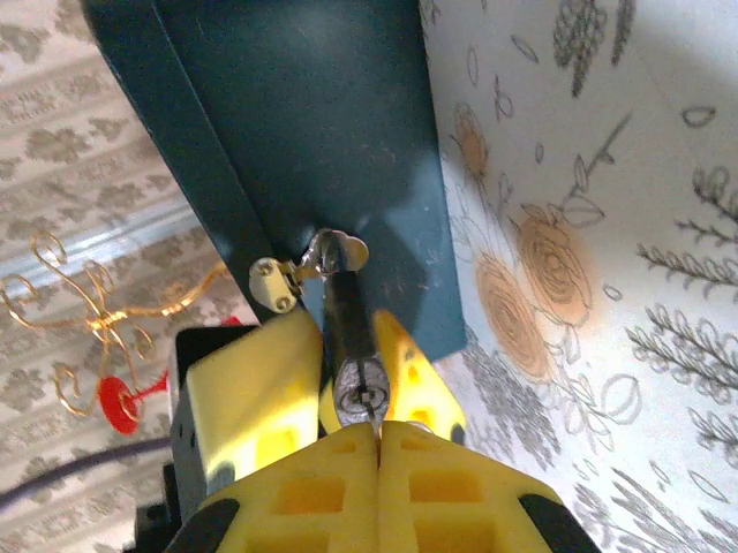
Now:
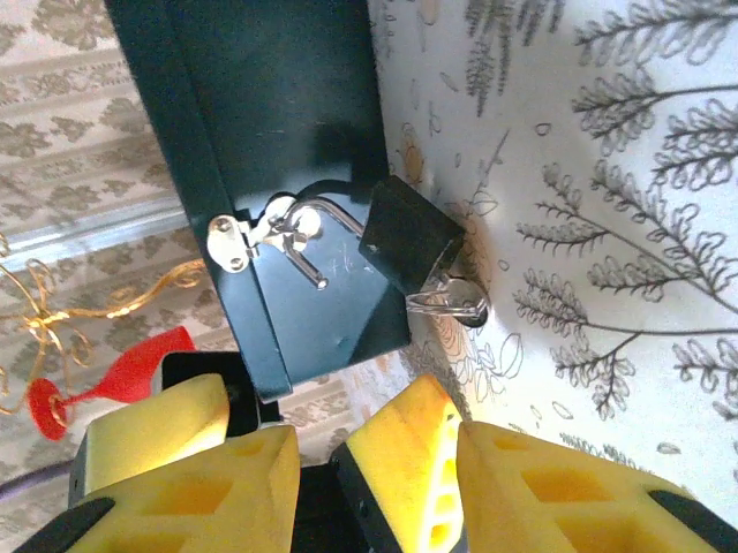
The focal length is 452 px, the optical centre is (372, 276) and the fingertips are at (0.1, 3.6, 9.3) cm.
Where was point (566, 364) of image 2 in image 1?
[720, 436]
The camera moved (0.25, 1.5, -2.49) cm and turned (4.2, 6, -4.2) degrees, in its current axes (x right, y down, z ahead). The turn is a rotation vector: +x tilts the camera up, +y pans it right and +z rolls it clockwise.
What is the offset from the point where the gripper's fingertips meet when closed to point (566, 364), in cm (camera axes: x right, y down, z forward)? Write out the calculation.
Same point in image 1: (720, 436)
Lens distortion: small
Without the rotation = (720, 436) rotated by (-4.2, -6, 4.2) degrees = (646, 484)
Parallax in y = 484 - 364 = 120 px
Pixels from centre = 484 - 276 = 208 px
Depth = (focal length · move down - pixels from centre · move ahead) / parallax = (452 · 1.5 - 208 · (-2.49)) / 120 = (678 - (-517.92)) / 120 = 1195.92 / 120 = 10.0 cm
Right of the camera = (x - centre x) · depth / focal length = (566 - 372) · 10.0 / 452 = 4.3 cm
Down from the camera = (y - centre y) · depth / focal length = (364 - 276) · 10.0 / 452 = 1.9 cm
Offset = (right, down, depth) - fingertips = (4.3, 1.9, 10.0) - (0.1, 3.6, 9.3) = (4.2, -1.7, 0.7) cm
Is that point where the fingertips would close? maybe
